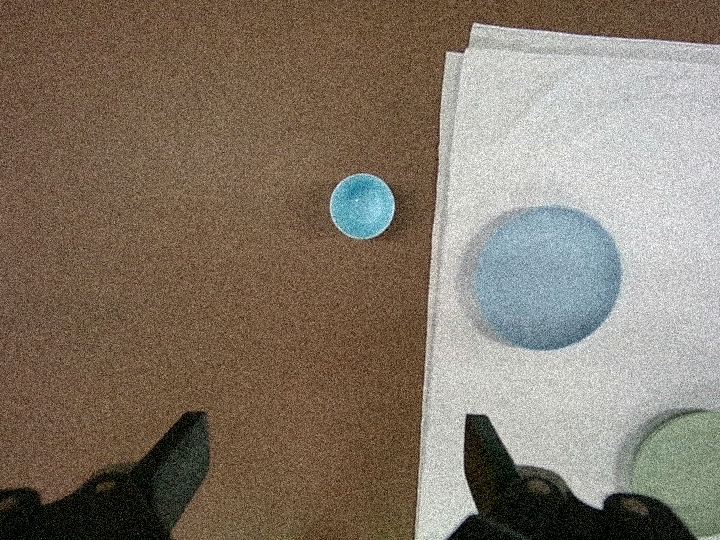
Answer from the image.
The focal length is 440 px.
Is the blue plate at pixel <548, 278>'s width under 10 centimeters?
Nope.
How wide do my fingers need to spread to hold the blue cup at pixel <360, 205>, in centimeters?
8.4
